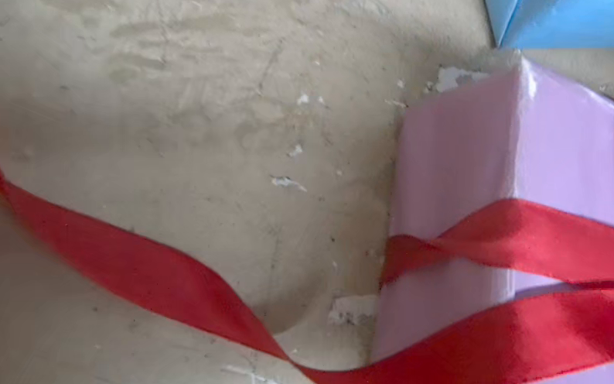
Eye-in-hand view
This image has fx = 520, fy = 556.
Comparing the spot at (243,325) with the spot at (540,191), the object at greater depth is the spot at (243,325).
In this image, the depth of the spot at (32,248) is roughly 7 inches.
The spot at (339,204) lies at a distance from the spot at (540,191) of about 3 inches.
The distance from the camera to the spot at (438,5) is 10 inches.
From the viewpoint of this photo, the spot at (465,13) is 10 inches away.
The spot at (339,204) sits 8 inches from the camera.
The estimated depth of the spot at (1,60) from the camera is 7 inches.
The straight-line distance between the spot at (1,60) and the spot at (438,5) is 7 inches.
